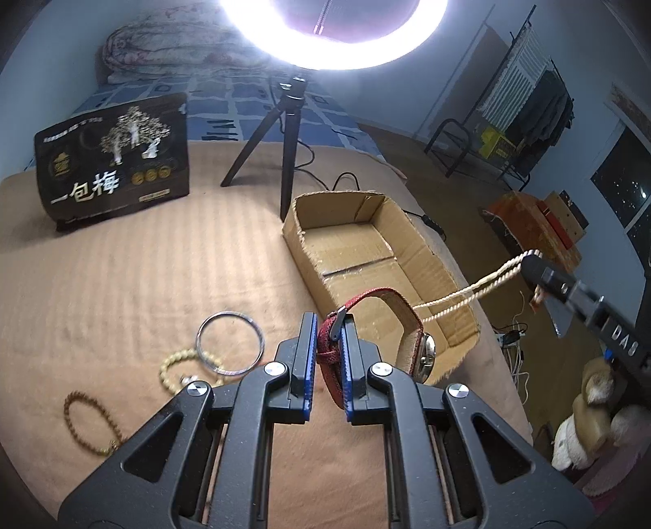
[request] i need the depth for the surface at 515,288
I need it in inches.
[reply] 43.6
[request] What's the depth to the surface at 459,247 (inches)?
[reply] 44.1
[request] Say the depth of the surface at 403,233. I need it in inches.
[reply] 14.5
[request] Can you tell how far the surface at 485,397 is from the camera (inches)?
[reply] 11.2
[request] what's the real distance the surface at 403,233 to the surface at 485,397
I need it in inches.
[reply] 11.6
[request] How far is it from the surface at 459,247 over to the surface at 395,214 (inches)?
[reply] 36.8
